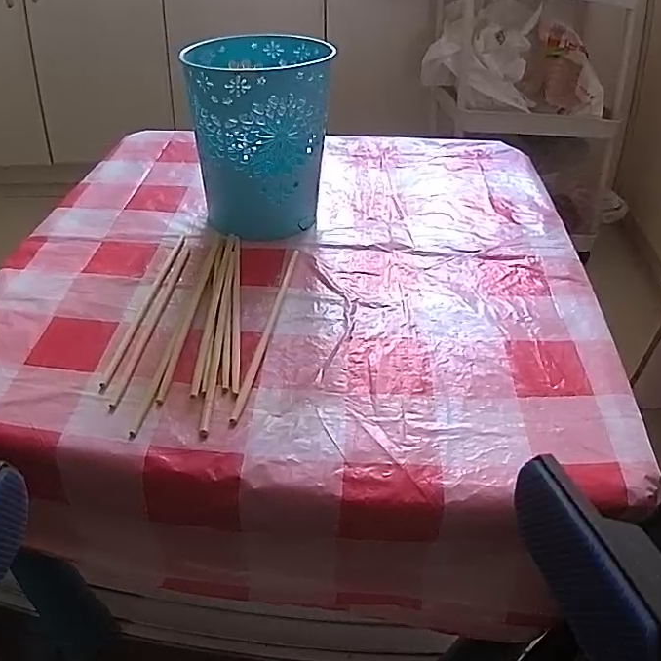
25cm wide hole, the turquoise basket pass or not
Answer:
Yes.
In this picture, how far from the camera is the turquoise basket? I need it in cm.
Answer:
43.0cm.
